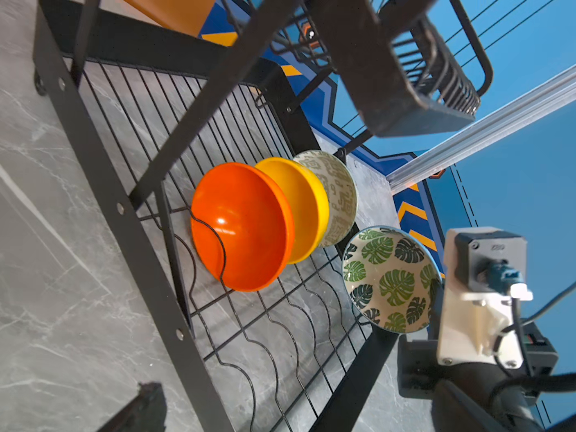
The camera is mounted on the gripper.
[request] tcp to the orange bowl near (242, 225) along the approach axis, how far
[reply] 19 centimeters
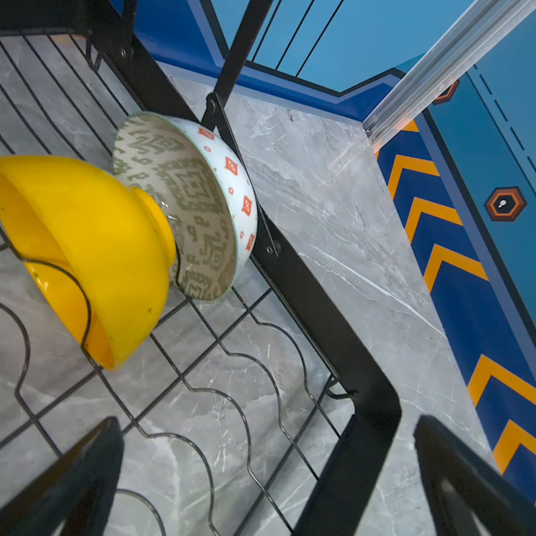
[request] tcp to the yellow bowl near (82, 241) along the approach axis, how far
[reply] 5 centimeters
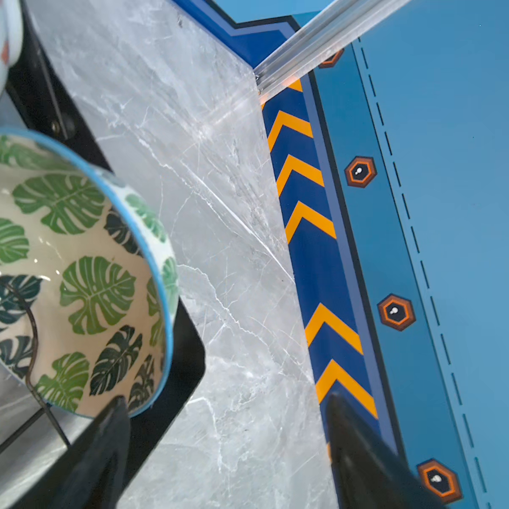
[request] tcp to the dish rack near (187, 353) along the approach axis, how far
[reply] 7 centimeters
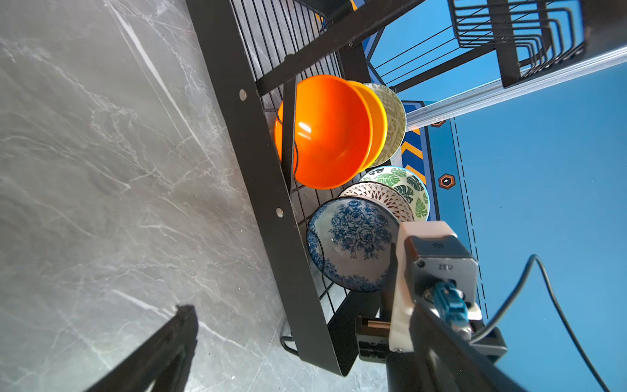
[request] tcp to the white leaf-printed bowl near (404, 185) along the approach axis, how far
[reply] 29 centimeters
